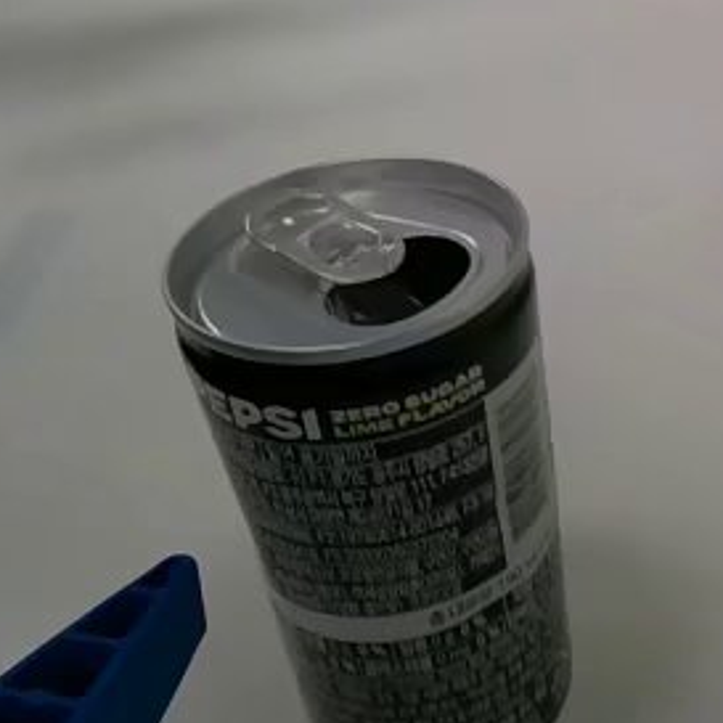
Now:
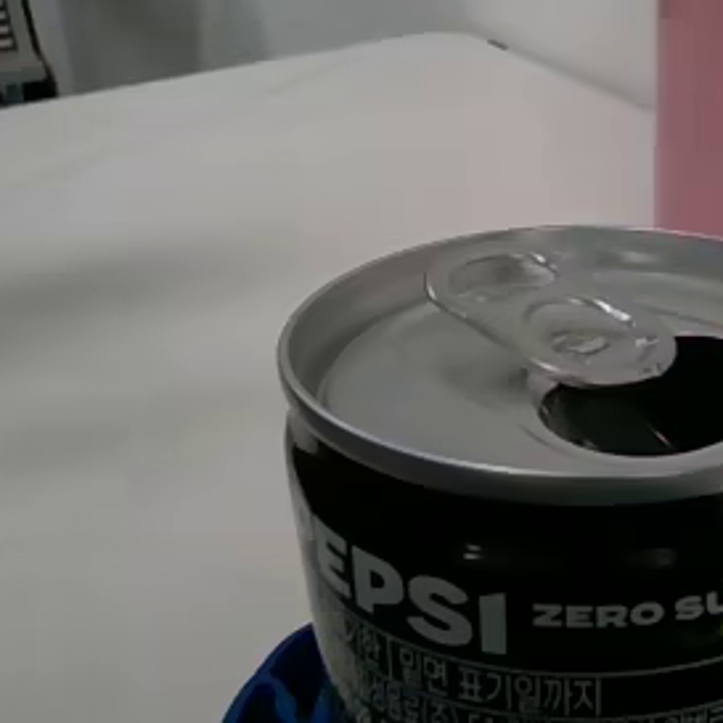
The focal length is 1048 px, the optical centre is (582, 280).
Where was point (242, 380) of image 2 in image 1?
[324, 86]
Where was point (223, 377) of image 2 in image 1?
[306, 84]
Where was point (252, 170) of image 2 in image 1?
out of view
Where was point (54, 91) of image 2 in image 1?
out of view
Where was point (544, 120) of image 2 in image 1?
out of view
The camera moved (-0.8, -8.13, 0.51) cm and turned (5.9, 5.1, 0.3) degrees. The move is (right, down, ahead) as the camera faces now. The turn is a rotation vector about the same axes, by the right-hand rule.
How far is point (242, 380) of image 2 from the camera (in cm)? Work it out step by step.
In image 1: (324, 86)
Lens distortion: small
Corrected for the turn = (324, 86) rotated by (-5.9, -5.1, -0.3) degrees = (226, 194)
Parallax in y = 194 - 380 = -186 px
Pixels from centre = 194 - 280 = -86 px
Depth = (focal length · move down - pixels from centre · move ahead) / parallax = (1048 · (-8.13) - (-86) · 0.51) / (-186) = (-8520.24 - (-43.86)) / (-186) = -8476.38 / (-186) = 45.6 cm
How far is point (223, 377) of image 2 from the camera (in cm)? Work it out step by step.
In image 1: (306, 84)
Lens distortion: small
Corrected for the turn = (306, 84) rotated by (-5.9, -5.1, -0.3) degrees = (207, 192)
Parallax in y = 192 - 377 = -185 px
Pixels from centre = 192 - 280 = -88 px
Depth = (focal length · move down - pixels from centre · move ahead) / parallax = (1048 · (-8.13) - (-88) · 0.51) / (-185) = (-8520.24 - (-44.88)) / (-185) = -8475.36 / (-185) = 45.8 cm
